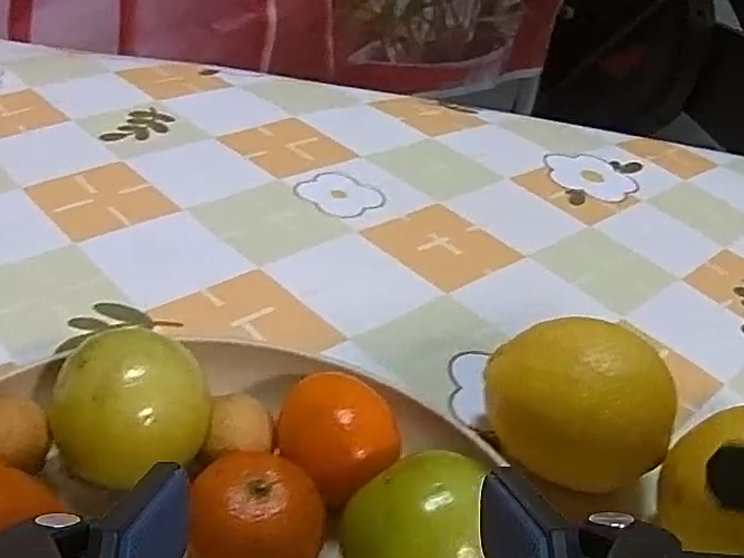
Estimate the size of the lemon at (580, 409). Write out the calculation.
True size ≈ 5.5 cm
Opposite edges: (580, 317), (580, 491)
Apparent size = 491 − 317 = 174 px
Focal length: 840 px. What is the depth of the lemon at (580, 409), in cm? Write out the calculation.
Distance from the camera = focal length × true size ÷ apparent size = 840 × 5.5 ÷ 174 = 26.6 cm
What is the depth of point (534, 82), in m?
1.418
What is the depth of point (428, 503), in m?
0.199
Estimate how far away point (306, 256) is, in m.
0.361
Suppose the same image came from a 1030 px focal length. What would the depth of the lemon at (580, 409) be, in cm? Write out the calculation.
Distance from the camera = focal length × true size ÷ apparent size = 1030 × 5.5 ÷ 174 = 32.6 cm
